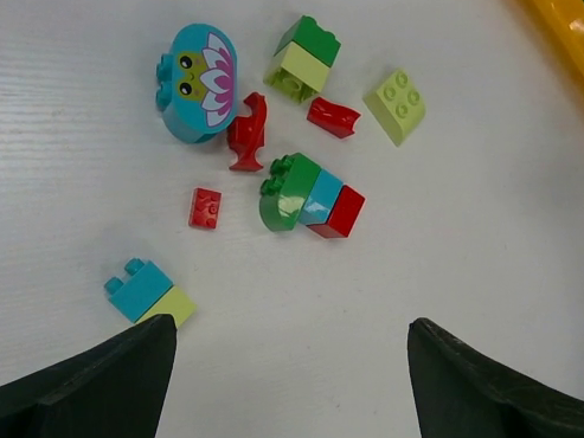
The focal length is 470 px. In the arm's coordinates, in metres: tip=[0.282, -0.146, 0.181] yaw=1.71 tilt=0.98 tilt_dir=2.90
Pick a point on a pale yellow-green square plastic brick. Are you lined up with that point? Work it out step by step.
Pale yellow-green square plastic brick: pixel (396, 103)
Going straight down, the gripper lands at: (185, 301)
Gap right in the picture ≈ 0.156 m
Gap up in the picture ≈ 0.144 m
Picture right, in the arm's axes = (cos(yaw), sin(yaw)) = (cos(1.71), sin(1.71)) = (-0.139, 0.990)
Picture up, in the arm's axes = (-sin(yaw), cos(yaw)) = (-0.990, -0.139)
Move = gap right × picture right + gap up × picture up = 0.156 × (-0.139, 0.990) + 0.144 × (-0.990, -0.139) = (-0.164, 0.134) m
Target = tip + move = (0.282, -0.146) + (-0.164, 0.134) = (0.118, -0.012) m
Length of the move = √((-0.164)² + 0.134²) = 0.212 m
Lined up (within 0.02 m)? 0.212 ≥ 0.02, so no
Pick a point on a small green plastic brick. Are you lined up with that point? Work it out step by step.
Small green plastic brick: pixel (284, 192)
Going straight down, the gripper lands at: (185, 301)
Gap right in the picture ≈ 0.062 m
Gap up in the picture ≈ 0.068 m
Picture right, in the arm's axes = (cos(yaw), sin(yaw)) = (cos(1.71), sin(1.71)) = (-0.139, 0.990)
Picture up, in the arm's axes = (-sin(yaw), cos(yaw)) = (-0.990, -0.139)
Move = gap right × picture right + gap up × picture up = 0.062 × (-0.139, 0.990) + 0.068 × (-0.990, -0.139) = (-0.076, 0.052) m
Target = tip + move = (0.282, -0.146) + (-0.076, 0.052) = (0.206, -0.094) m
Length of the move = √((-0.076)² + 0.052²) = 0.092 m
Lined up (within 0.02 m)? 0.092 ≥ 0.02, so no
